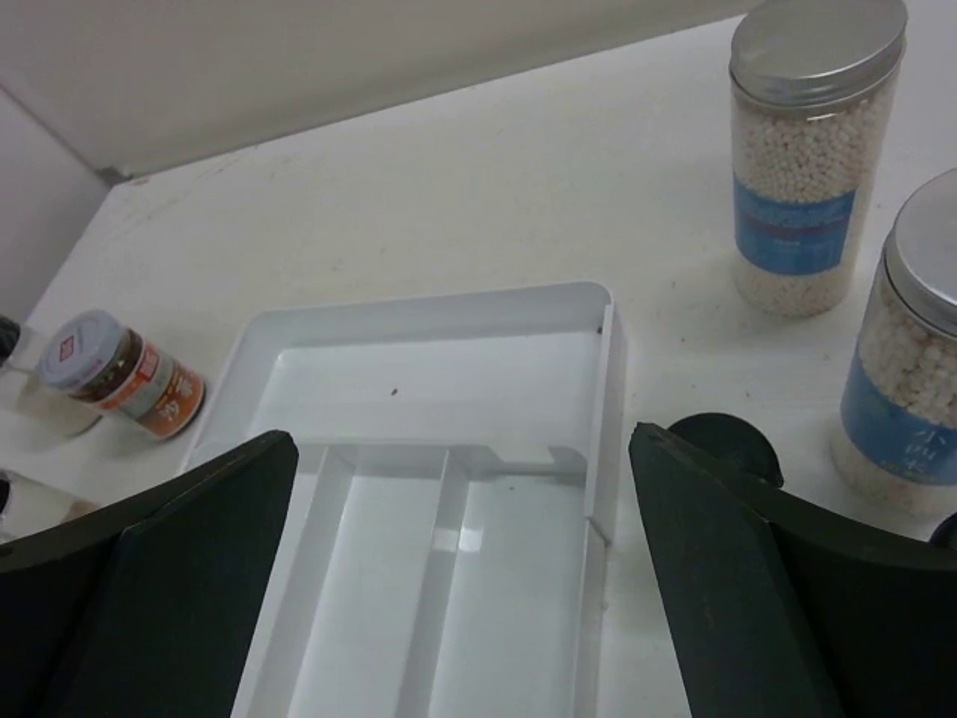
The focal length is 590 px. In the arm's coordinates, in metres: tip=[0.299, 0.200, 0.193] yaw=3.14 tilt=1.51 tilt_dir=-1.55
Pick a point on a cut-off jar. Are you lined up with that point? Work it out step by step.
Cut-off jar: pixel (815, 63)
Where the gripper would land if lowered straight down: (610, 602)
Error right in the image: about 0.127 m
Error up in the image: about 0.136 m
Image right, in the arm's axes = (cos(yaw), sin(yaw)) = (cos(3.14), sin(3.14)) = (-1.000, 0.002)
Image up, in the arm's axes = (-sin(yaw), cos(yaw)) = (-0.002, -1.000)
Move = error right * image right + error up * image up = 0.127 * (-1.000, 0.002) + 0.136 * (-0.002, -1.000) = (-0.127, -0.136) m
Goal = tip + move = (0.299, 0.200) + (-0.127, -0.136) = (0.172, 0.064) m
Distance to move = sqrt((-0.127)^2 + (-0.136)^2) = 0.186 m
Lined up (within 0.02 m)? 0.186 >= 0.02, so no
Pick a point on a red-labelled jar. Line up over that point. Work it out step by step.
Red-labelled jar: pixel (97, 359)
Where the gripper would land if lowered straight down: (610, 602)
Error right in the image: about -0.298 m
Error up in the image: about 0.161 m
Image right, in the arm's axes = (cos(yaw), sin(yaw)) = (cos(3.14), sin(3.14)) = (-1.000, 0.002)
Image up, in the arm's axes = (-sin(yaw), cos(yaw)) = (-0.002, -1.000)
Move = error right * image right + error up * image up = -0.298 * (-1.000, 0.002) + 0.161 * (-0.002, -1.000) = (0.298, -0.162) m
Goal = tip + move = (0.299, 0.200) + (0.298, -0.162) = (0.597, 0.038) m
Distance to move = sqrt(0.298^2 + (-0.162)^2) = 0.339 m
Lined up before the move (within 0.02 m)? 0.339 >= 0.02, so no
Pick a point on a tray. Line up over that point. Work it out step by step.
Tray: pixel (453, 422)
Where the gripper would land if lowered straight down: (610, 602)
Error right in the image: about -0.080 m
Error up in the image: about 0.113 m
Image right, in the arm's axes = (cos(yaw), sin(yaw)) = (cos(3.14), sin(3.14)) = (-1.000, 0.002)
Image up, in the arm's axes = (-sin(yaw), cos(yaw)) = (-0.002, -1.000)
Move = error right * image right + error up * image up = -0.080 * (-1.000, 0.002) + 0.113 * (-0.002, -1.000) = (0.080, -0.113) m
Goal = tip + move = (0.299, 0.200) + (0.080, -0.113) = (0.379, 0.087) m
Distance to move = sqrt(0.080^2 + (-0.113)^2) = 0.138 m
Lined up before the move (within 0.02 m)? 0.138 >= 0.02, so no
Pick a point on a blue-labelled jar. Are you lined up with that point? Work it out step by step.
Blue-labelled jar: pixel (894, 442)
Where the gripper would land if lowered straight down: (610, 602)
Error right in the image: about 0.122 m
Error up in the image: about 0.028 m
Image right, in the arm's axes = (cos(yaw), sin(yaw)) = (cos(3.14), sin(3.14)) = (-1.000, 0.002)
Image up, in the arm's axes = (-sin(yaw), cos(yaw)) = (-0.002, -1.000)
Move = error right * image right + error up * image up = 0.122 * (-1.000, 0.002) + 0.028 * (-0.002, -1.000) = (-0.122, -0.028) m
Goal = tip + move = (0.299, 0.200) + (-0.122, -0.028) = (0.177, 0.172) m
Distance to move = sqrt((-0.122)^2 + (-0.028)^2) = 0.125 m
Lined up (within 0.02 m)? 0.125 >= 0.02, so no
